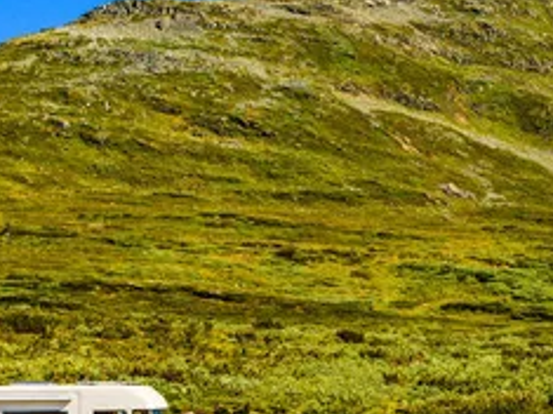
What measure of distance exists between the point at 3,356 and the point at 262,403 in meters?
17.7

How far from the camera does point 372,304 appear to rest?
260 ft

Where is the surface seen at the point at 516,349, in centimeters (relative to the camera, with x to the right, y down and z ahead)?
(1234, 737, 5834)

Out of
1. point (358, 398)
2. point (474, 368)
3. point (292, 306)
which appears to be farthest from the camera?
point (292, 306)

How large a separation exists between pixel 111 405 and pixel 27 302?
4100cm

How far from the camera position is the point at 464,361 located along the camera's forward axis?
52.8 meters

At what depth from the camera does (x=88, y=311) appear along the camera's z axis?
6867 cm

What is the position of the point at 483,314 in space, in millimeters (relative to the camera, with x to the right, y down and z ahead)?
(14239, 7424, 78131)

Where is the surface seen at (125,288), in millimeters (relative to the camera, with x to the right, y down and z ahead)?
(-9968, 5404, 79402)

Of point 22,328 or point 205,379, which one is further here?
point 22,328

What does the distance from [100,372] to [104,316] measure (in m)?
20.8

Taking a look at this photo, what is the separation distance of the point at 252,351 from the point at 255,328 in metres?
9.70

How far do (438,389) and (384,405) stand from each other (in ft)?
16.2

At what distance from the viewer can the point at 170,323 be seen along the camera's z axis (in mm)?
65267

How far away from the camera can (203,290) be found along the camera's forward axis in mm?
80077

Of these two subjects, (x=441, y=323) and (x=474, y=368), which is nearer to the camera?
(x=474, y=368)

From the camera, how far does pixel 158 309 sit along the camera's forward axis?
2852 inches

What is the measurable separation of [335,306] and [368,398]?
121ft

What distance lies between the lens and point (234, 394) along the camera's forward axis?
1623 inches

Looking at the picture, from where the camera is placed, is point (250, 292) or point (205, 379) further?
point (250, 292)

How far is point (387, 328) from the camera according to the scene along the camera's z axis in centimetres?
6775

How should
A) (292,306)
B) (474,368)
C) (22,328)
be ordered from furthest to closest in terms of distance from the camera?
(292,306)
(22,328)
(474,368)

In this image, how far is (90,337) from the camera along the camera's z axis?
60.2m
